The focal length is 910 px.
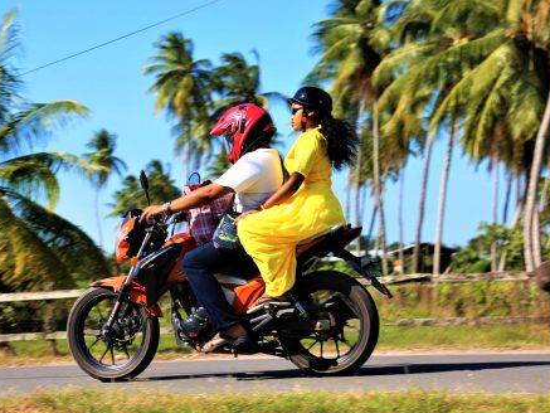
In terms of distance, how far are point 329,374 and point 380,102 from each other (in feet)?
88.1

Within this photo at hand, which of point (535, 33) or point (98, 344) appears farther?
point (535, 33)

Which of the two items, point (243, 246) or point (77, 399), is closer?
point (77, 399)

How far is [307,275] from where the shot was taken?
21.9ft

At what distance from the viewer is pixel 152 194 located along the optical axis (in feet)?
167

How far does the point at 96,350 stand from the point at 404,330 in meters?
5.72

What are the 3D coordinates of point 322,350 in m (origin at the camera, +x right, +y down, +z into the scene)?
(0.36, 1.08, 6.83)

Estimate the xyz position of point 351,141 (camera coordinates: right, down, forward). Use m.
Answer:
(0.57, -0.48, 6.82)

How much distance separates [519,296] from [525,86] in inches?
580

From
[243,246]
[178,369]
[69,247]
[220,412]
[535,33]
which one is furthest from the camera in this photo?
[535,33]

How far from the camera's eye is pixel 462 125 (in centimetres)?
3012

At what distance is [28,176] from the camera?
16616mm

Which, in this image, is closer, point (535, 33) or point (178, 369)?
point (178, 369)

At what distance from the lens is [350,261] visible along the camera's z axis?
6.55 m

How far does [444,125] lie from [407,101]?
2494 millimetres

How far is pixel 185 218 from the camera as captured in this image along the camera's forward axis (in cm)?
693

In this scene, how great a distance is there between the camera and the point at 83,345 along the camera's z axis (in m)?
7.05

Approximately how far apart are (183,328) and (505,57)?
2156 cm

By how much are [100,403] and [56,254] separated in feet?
36.4

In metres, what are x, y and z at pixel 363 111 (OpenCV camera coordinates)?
(3.86, -4.17, 40.06)

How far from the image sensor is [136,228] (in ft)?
22.5

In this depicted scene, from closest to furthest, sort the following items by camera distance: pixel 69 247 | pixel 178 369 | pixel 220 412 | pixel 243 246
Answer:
pixel 220 412 → pixel 243 246 → pixel 178 369 → pixel 69 247

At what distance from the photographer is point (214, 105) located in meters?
42.7
